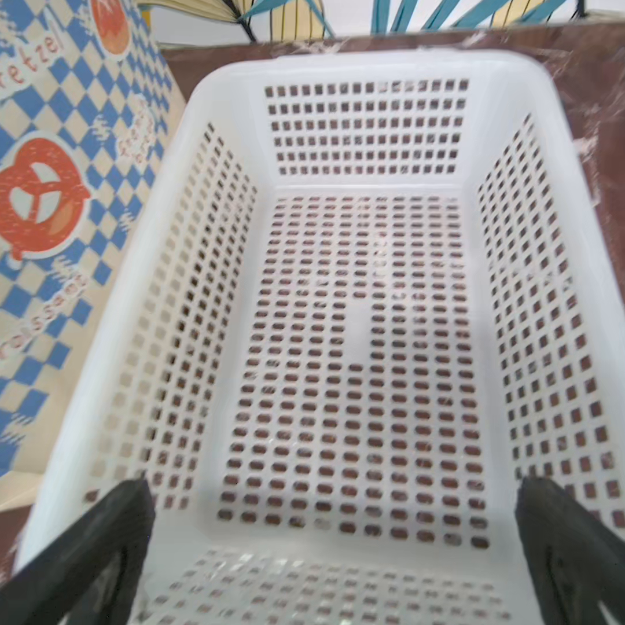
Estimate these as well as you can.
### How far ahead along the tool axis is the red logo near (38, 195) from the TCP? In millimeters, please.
128 mm

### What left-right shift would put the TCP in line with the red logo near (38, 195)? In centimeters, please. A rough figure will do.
left: 15 cm

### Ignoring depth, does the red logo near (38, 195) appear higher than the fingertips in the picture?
yes

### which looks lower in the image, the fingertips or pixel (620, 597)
pixel (620, 597)

